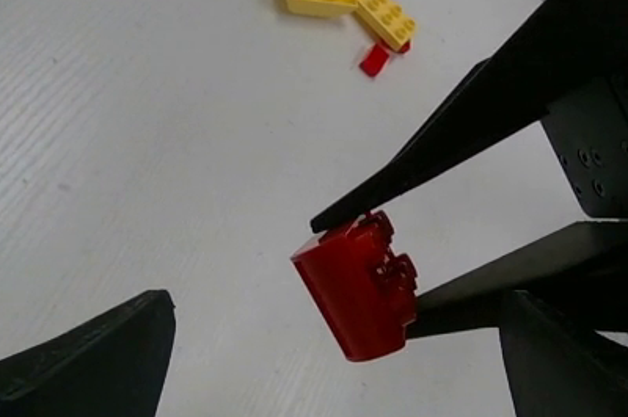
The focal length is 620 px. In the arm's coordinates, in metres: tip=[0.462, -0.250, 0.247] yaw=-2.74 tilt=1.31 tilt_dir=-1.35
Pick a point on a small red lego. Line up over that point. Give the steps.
Small red lego: at (360, 286)
Where the gripper would land: (330, 303)
Gap right in the image: about 0.006 m
Gap up in the image: about 0.003 m
Image right, in the arm's axes = (cos(yaw), sin(yaw)) = (cos(-2.74), sin(-2.74)) = (-0.920, -0.391)
Image up, in the arm's axes = (-sin(yaw), cos(yaw)) = (0.391, -0.920)
Move = gap right * image right + gap up * image up = 0.006 * (-0.920, -0.391) + 0.003 * (0.391, -0.920) = (-0.004, -0.005) m
New position = tip + move = (0.462, -0.250) + (-0.004, -0.005) = (0.458, -0.255) m
Length of the move = sqrt((-0.004)^2 + (-0.005)^2) = 0.006 m
Lined up before the move (within 0.02 m)? 0.006 < 0.02, so yes
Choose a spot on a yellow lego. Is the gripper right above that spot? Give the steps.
Yellow lego: at (377, 11)
Where the gripper would land: (330, 303)
Gap right in the image: about 0.167 m
Gap up in the image: about 0.313 m
Image right, in the arm's axes = (cos(yaw), sin(yaw)) = (cos(-2.74), sin(-2.74)) = (-0.920, -0.391)
Image up, in the arm's axes = (-sin(yaw), cos(yaw)) = (0.391, -0.920)
Move = gap right * image right + gap up * image up = 0.167 * (-0.920, -0.391) + 0.313 * (0.391, -0.920) = (-0.031, -0.353) m
New position = tip + move = (0.462, -0.250) + (-0.031, -0.353) = (0.431, -0.603) m
Length of the move = sqrt((-0.031)^2 + (-0.353)^2) = 0.354 m
Lined up (within 0.02 m)? 0.354 >= 0.02, so no
